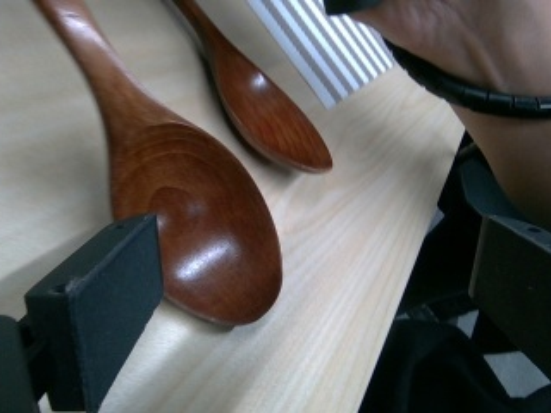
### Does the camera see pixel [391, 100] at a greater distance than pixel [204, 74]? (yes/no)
Yes

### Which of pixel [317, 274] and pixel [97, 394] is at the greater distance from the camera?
Pixel [317, 274]

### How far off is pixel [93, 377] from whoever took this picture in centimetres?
6.3 cm

